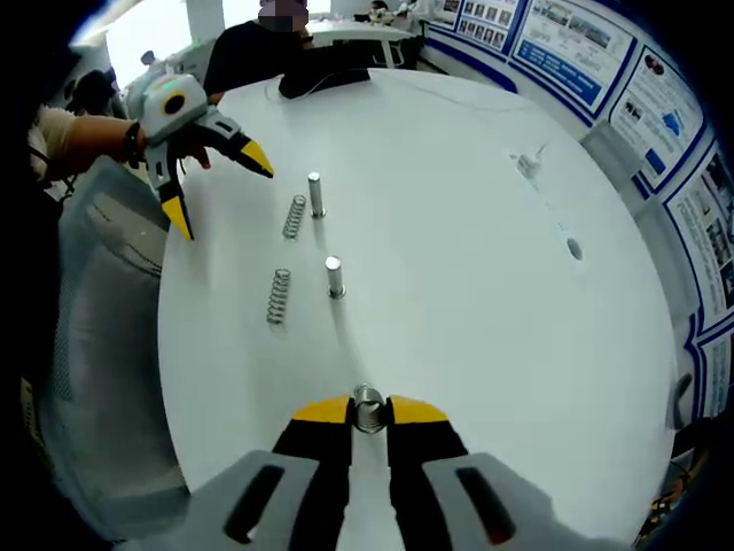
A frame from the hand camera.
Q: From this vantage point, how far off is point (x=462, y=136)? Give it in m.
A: About 0.371 m.
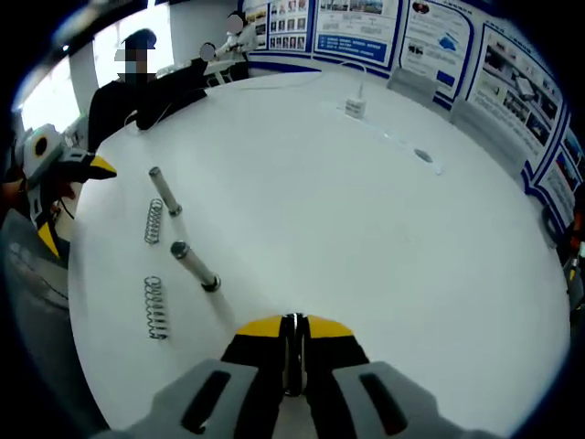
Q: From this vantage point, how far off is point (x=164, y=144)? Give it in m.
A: About 0.270 m.
